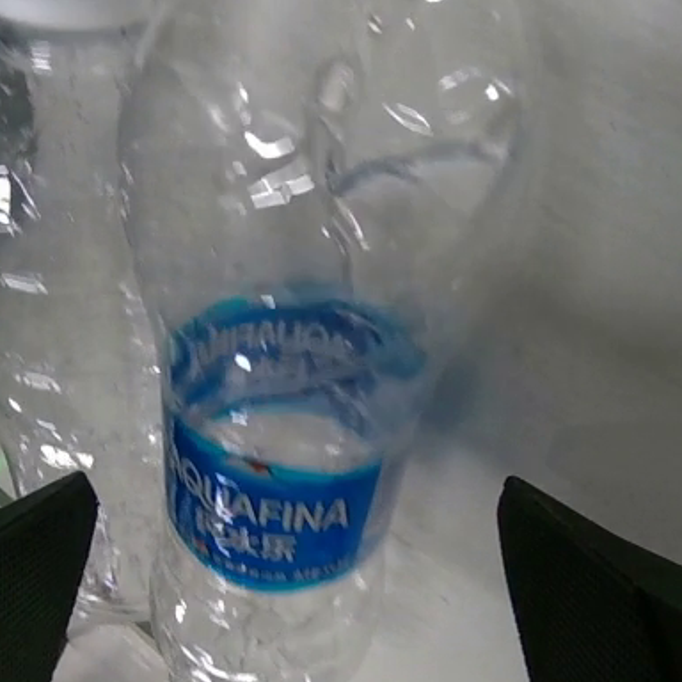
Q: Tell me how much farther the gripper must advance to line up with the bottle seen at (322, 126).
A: ~5.4 cm.
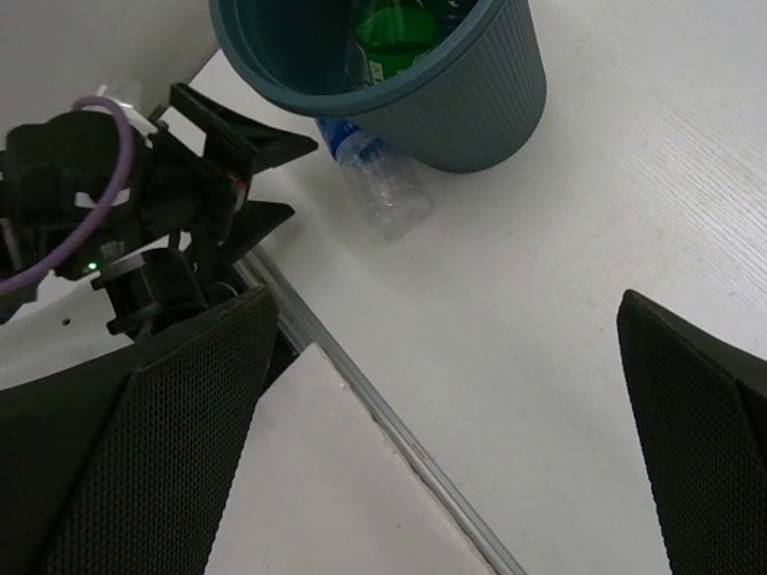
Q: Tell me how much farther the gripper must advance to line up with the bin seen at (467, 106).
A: ~25.9 cm.
